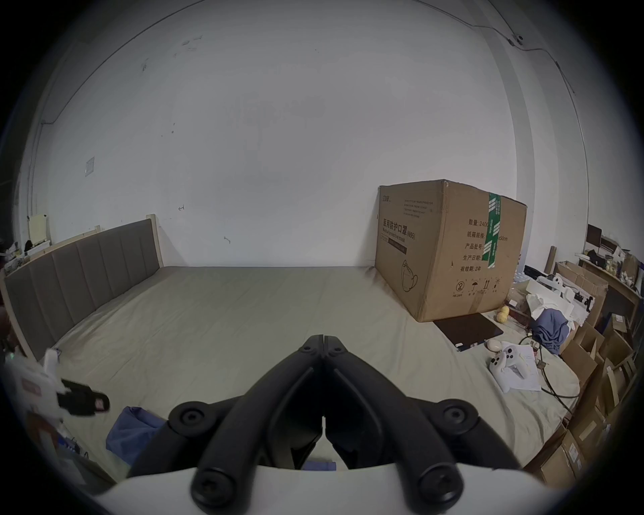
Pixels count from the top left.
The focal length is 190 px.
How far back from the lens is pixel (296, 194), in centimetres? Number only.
104.1
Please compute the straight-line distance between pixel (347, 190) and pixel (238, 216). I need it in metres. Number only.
0.662
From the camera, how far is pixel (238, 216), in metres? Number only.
1.056
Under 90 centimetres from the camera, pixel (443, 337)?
yes
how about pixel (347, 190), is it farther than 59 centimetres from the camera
yes
